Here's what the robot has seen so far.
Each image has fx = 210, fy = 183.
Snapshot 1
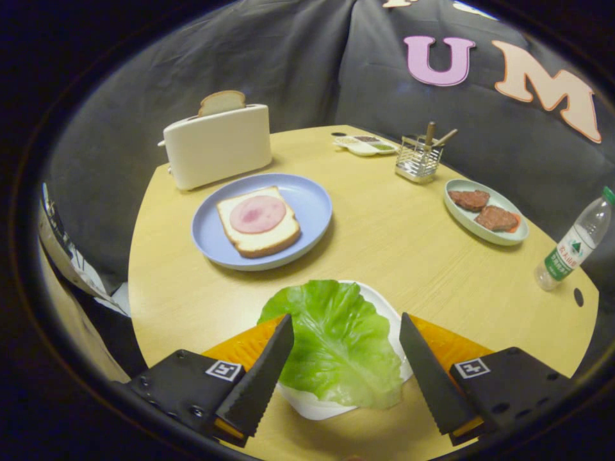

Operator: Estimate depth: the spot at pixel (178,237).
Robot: about 0.303 m
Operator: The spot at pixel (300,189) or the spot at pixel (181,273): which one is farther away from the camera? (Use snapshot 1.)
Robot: the spot at pixel (300,189)
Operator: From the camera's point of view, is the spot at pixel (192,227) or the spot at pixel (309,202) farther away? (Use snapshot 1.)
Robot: the spot at pixel (309,202)
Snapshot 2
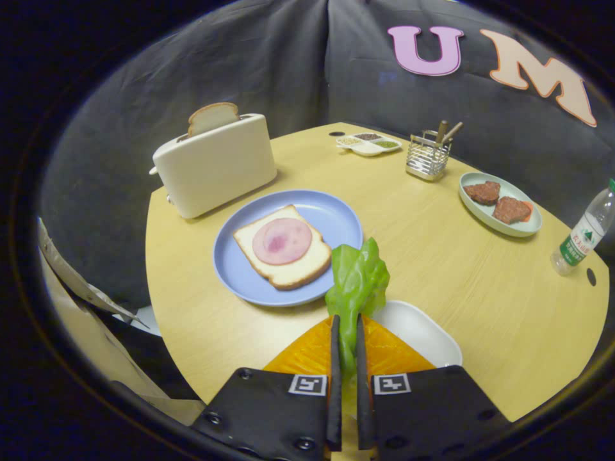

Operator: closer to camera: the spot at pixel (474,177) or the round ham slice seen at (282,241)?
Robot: the round ham slice seen at (282,241)
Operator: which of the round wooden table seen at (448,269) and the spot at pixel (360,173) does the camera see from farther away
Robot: the spot at pixel (360,173)
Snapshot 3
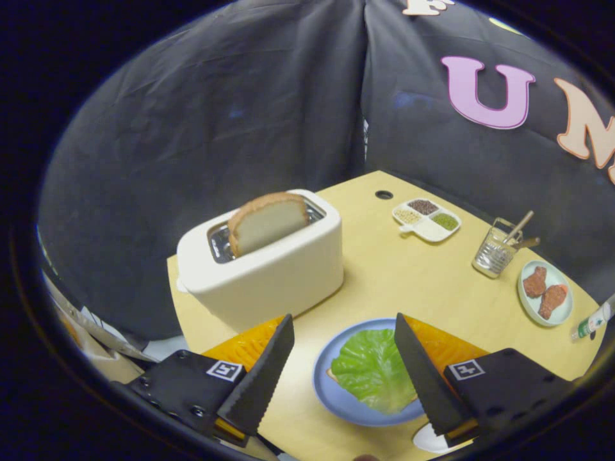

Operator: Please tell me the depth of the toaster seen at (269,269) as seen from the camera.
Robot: about 0.215 m
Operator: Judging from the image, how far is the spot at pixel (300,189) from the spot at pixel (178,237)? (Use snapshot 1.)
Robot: about 0.227 m
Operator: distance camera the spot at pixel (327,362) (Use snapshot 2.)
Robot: about 0.083 m
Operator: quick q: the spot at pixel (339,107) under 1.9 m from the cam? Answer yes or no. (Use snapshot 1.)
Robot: yes
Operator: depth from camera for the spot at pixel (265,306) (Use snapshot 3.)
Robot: about 0.250 m
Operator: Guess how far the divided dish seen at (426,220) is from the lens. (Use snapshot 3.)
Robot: about 0.444 m
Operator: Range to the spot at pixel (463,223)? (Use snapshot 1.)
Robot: about 0.284 m
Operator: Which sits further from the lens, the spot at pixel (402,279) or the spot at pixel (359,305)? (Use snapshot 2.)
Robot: the spot at pixel (402,279)
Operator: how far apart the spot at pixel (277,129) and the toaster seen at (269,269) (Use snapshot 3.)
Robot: about 0.579 m
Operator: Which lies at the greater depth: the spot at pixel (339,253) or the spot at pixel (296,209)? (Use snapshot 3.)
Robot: the spot at pixel (339,253)
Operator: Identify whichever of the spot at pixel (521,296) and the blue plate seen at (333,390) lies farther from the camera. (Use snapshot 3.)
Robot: the spot at pixel (521,296)
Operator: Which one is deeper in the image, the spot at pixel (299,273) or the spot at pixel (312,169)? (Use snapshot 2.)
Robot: the spot at pixel (312,169)
